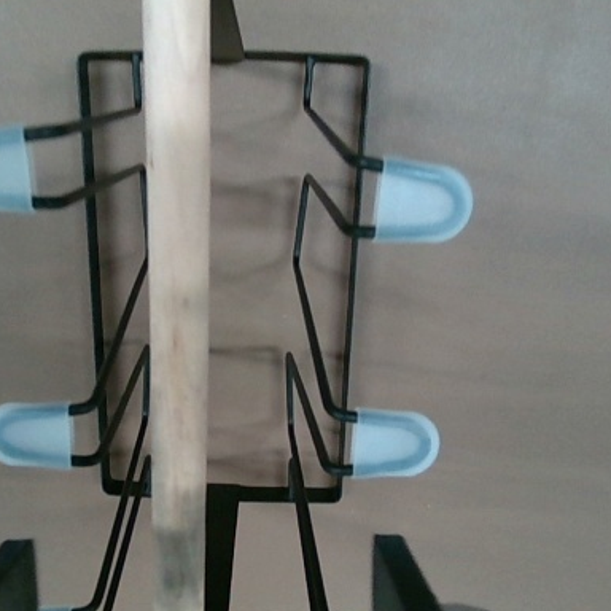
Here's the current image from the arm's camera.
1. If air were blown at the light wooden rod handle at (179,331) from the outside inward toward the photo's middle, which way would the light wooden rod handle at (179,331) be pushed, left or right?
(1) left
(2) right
(2) right
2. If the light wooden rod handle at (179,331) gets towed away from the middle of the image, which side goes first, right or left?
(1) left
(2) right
(1) left
